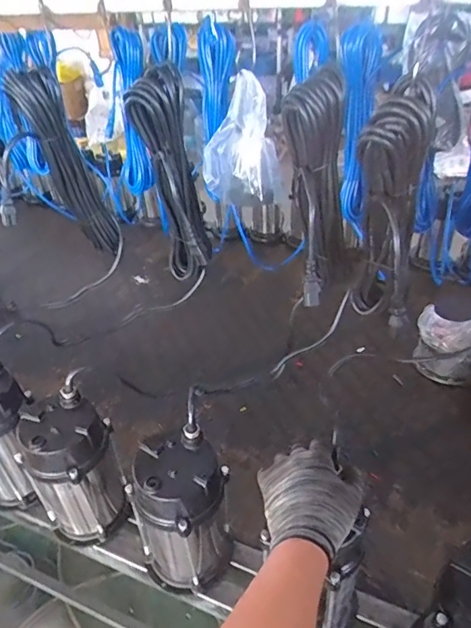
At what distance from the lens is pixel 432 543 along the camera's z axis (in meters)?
0.787

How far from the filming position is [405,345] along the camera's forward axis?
1.114 m

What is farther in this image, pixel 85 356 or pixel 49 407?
pixel 85 356

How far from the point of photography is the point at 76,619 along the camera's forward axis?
1.418m

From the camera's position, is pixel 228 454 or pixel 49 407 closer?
pixel 49 407

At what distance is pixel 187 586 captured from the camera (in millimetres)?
726

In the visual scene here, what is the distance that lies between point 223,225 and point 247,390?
65.3 cm

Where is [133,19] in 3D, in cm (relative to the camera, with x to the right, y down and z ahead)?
(-21.1, -61.3, 98.1)

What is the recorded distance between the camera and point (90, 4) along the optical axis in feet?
2.200

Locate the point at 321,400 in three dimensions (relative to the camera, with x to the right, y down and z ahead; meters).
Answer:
(0.193, 0.194, 1.055)

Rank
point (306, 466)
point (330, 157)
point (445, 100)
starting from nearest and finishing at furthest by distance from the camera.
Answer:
1. point (306, 466)
2. point (330, 157)
3. point (445, 100)

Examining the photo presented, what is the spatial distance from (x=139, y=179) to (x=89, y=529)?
2.570 ft

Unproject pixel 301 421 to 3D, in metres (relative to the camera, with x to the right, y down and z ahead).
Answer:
(0.150, 0.241, 1.061)

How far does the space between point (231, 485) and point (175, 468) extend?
0.281 meters

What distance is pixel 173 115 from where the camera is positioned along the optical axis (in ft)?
2.143

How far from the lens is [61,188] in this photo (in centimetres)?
83.9

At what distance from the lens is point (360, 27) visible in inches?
31.80

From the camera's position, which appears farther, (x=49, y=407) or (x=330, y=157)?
(x=49, y=407)

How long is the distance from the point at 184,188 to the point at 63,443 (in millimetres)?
421

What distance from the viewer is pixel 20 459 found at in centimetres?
68.6

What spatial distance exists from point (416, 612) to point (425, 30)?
35.61 inches

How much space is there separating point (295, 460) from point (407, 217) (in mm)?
341

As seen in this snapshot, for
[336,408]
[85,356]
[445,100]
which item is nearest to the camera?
[445,100]
